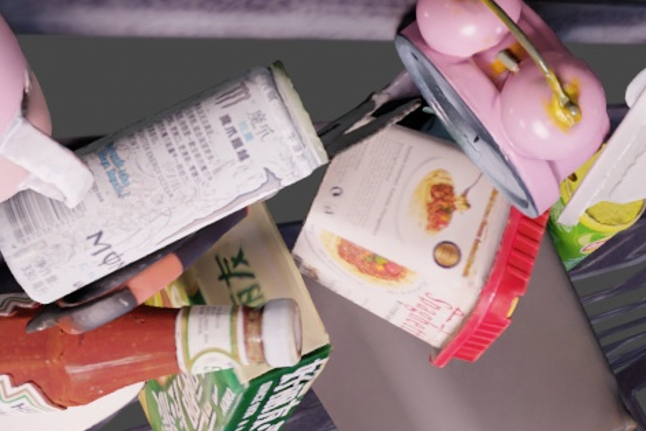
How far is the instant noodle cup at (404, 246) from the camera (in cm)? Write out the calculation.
Edge pixels: (325, 171), (515, 305)
Actual size ~ 13.3 cm
Size in pixels = sqrt((515 - 325)**2 + (305 - 171)**2) = 232 px
Focal length ~ 1260 px
Depth = focal length * actual size / size in pixels = 1260 * 13.3 / 232 = 72.2 cm
